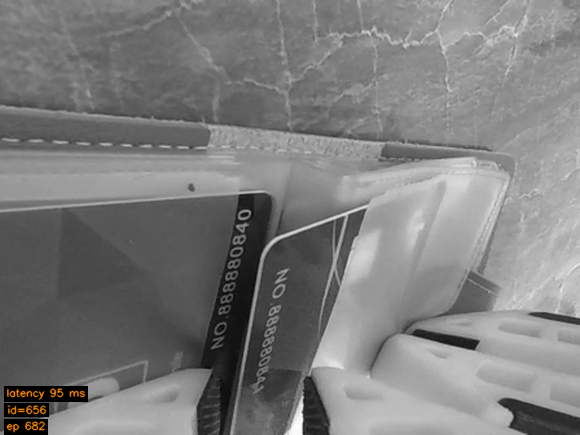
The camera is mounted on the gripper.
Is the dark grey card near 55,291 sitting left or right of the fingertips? left
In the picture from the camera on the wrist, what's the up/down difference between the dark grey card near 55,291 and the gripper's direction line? up 33 mm
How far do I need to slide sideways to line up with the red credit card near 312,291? right 9 mm
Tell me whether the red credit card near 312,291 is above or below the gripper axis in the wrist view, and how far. up 18 mm
